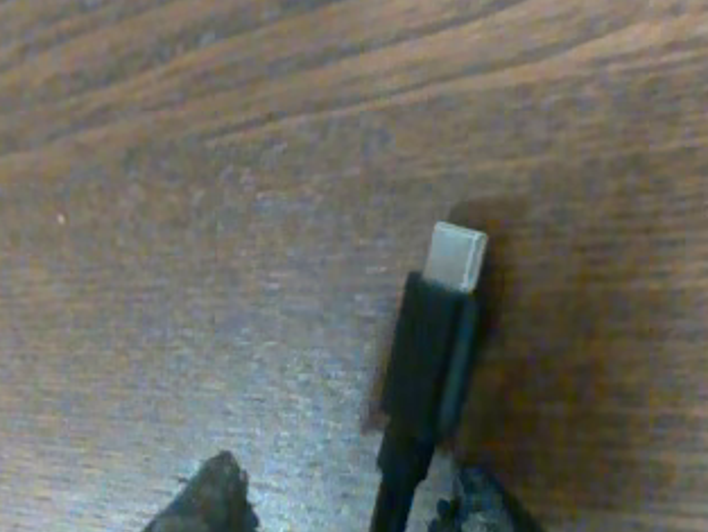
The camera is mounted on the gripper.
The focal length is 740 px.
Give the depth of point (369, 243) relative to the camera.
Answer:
approximately 103 millimeters
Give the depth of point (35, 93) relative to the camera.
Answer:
approximately 132 millimeters
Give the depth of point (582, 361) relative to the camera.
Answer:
approximately 91 millimeters
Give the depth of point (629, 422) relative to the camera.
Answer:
approximately 89 millimeters
